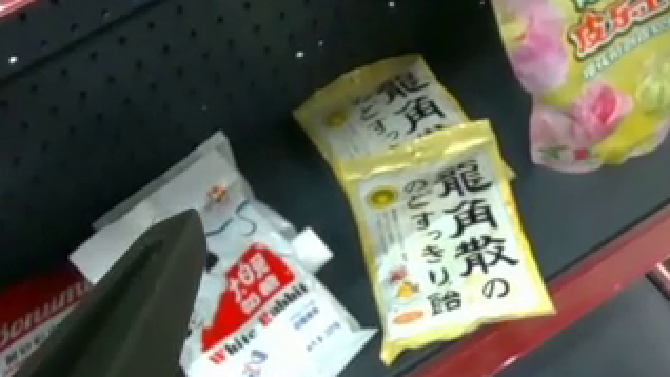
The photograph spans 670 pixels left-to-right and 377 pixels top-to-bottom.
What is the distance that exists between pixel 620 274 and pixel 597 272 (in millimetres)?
28

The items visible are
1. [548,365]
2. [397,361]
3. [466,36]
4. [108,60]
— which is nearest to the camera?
[397,361]

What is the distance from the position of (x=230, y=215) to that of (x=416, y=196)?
0.149 m

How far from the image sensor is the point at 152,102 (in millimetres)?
619

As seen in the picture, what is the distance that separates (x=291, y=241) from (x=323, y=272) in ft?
0.118

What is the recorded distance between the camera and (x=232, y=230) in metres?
0.563

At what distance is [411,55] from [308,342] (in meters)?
0.305

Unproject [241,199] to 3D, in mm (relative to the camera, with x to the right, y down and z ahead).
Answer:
(-73, 11, 580)

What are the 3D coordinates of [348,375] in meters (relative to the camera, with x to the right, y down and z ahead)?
(0.011, 0.140, 0.510)

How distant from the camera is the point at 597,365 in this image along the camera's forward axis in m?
0.856

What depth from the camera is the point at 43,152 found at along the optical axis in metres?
0.605

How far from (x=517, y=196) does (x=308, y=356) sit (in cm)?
21.8

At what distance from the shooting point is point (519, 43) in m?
0.491

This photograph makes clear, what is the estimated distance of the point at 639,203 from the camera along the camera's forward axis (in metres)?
0.549

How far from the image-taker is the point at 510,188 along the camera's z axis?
0.584m

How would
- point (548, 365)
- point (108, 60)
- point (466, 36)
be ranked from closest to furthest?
point (108, 60) → point (466, 36) → point (548, 365)

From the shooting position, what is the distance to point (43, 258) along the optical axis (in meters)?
0.659

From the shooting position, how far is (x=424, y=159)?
23.46 inches

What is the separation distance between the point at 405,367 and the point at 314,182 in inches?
7.84

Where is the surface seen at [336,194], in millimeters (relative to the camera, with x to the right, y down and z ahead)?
(3, 7, 616)

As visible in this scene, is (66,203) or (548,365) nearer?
(66,203)

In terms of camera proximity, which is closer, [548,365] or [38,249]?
[38,249]

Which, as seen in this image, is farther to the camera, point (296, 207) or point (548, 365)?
point (548, 365)
